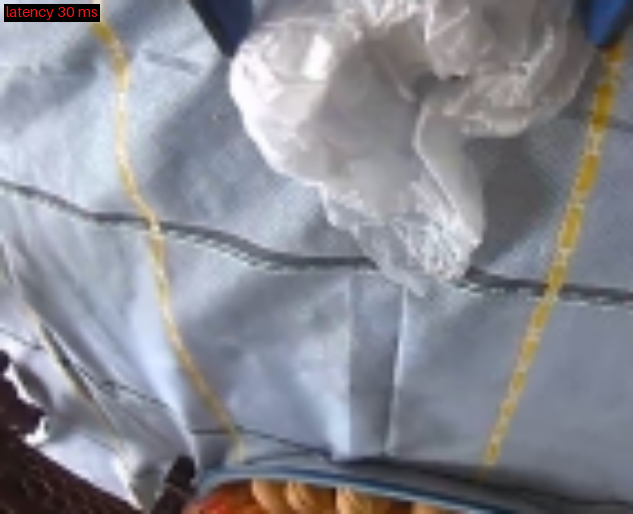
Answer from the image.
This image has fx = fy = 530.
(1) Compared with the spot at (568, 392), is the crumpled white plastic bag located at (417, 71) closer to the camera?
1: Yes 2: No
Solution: 1
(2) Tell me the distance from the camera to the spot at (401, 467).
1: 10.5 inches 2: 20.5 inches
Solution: 1
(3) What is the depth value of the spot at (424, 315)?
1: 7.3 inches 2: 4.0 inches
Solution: 1
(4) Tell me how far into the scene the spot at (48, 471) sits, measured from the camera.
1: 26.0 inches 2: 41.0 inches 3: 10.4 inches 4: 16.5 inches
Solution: 4
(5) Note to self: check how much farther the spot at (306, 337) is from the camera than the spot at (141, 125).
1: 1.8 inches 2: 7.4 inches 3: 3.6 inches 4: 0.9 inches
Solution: 1
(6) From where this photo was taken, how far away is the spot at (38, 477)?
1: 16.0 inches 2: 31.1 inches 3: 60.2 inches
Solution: 1
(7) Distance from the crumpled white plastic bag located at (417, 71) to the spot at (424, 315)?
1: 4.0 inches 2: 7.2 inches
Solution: 1
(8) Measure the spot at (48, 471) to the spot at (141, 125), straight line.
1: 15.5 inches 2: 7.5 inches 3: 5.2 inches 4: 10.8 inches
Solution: 1
